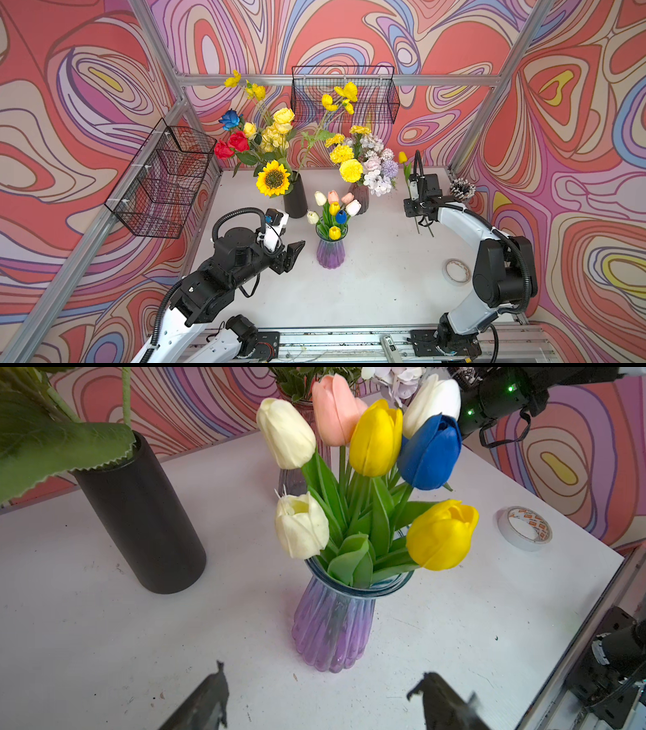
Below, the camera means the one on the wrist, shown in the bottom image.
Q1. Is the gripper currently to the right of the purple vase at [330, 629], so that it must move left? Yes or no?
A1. No

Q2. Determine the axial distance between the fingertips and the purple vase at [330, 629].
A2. ~15.9 centimetres

